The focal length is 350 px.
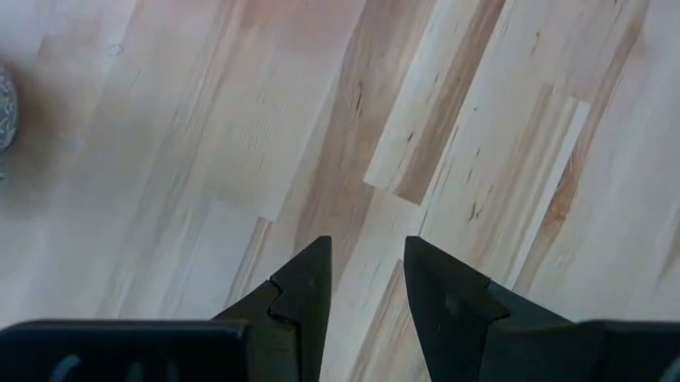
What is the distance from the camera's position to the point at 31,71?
8.53 inches

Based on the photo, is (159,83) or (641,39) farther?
(641,39)

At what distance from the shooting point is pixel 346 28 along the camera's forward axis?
0.752 ft

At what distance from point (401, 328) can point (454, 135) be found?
143 millimetres

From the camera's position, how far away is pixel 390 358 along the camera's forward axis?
249mm

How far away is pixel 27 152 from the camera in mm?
220

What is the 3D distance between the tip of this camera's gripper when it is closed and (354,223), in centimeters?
12.9

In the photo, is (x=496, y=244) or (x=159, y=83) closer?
(x=159, y=83)

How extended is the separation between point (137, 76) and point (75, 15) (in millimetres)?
52

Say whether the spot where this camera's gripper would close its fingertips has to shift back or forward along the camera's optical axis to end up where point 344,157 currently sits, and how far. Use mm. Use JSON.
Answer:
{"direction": "forward", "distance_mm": 126}

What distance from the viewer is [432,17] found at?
0.233 metres

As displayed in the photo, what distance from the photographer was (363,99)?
0.233 meters

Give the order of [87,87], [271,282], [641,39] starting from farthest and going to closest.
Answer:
[641,39], [87,87], [271,282]

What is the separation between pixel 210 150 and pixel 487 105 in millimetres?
192

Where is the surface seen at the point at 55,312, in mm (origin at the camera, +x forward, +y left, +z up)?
(228, 192, -79)

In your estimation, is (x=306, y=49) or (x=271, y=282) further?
(x=306, y=49)

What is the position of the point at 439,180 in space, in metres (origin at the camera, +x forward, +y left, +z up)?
(0.241, -0.068, 0.009)

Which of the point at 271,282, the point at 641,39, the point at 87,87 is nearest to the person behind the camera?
the point at 271,282

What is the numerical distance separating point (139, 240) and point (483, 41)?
0.887ft

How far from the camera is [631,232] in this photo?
0.255m

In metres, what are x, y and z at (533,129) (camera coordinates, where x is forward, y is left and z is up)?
(0.243, -0.136, 0.046)

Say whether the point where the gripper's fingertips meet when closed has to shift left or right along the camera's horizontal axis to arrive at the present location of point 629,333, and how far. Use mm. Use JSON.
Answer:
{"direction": "right", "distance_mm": 20}

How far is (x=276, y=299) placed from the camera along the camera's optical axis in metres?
0.065

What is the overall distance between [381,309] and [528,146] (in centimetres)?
15.6

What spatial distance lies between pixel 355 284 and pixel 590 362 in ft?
0.686

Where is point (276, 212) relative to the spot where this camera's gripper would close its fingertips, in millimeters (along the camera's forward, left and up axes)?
(125, 55, 6)

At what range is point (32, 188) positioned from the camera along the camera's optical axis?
0.221m
